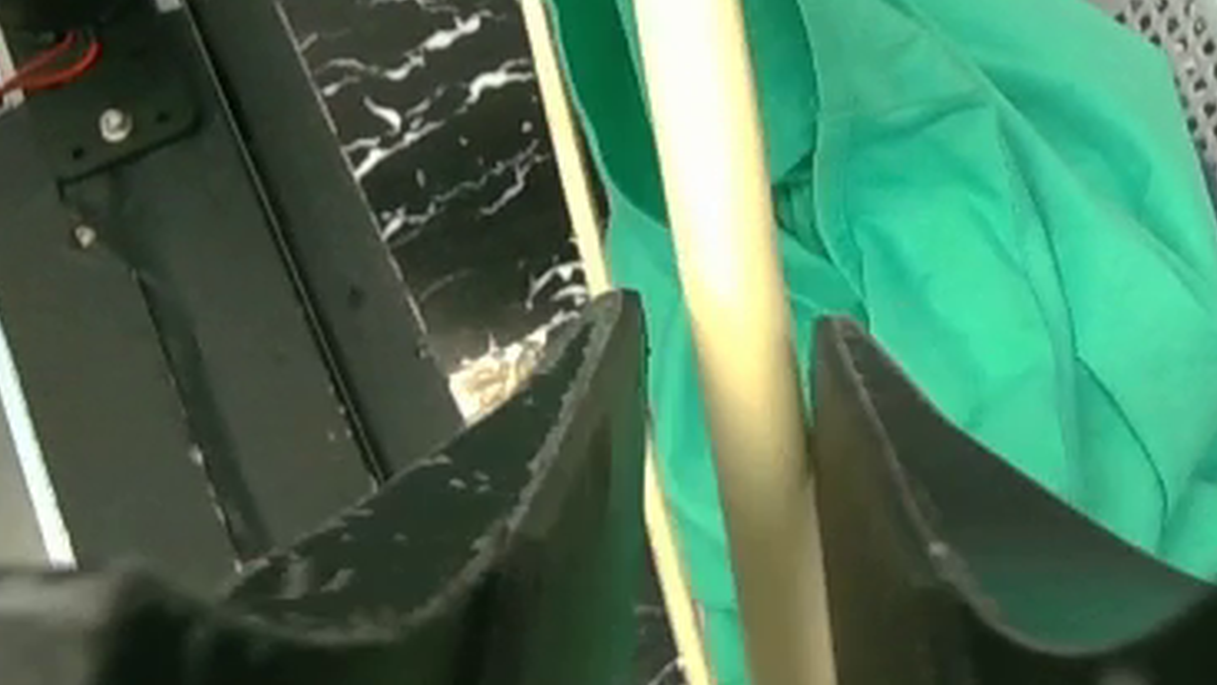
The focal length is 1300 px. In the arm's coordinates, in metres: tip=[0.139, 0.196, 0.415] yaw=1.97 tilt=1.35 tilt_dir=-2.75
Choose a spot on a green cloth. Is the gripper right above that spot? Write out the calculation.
Green cloth: pixel (987, 173)
Spot straight below the gripper: (715, 331)
Error right in the image ≈ 0.086 m
Error up in the image ≈ 0.131 m
Image right, in the arm's axes = (cos(yaw), sin(yaw)) = (cos(1.97), sin(1.97)) = (-0.389, 0.921)
Image up, in the arm's axes = (-sin(yaw), cos(yaw)) = (-0.921, -0.389)
Move = error right * image right + error up * image up = 0.086 * (-0.389, 0.921) + 0.131 * (-0.921, -0.389) = (-0.154, 0.028) m
Target = tip + move = (0.139, 0.196) + (-0.154, 0.028) = (-0.015, 0.224) m
Distance to move = sqrt((-0.154)^2 + 0.028^2) = 0.157 m
Lined up (within 0.02 m)? 0.157 >= 0.02, so no
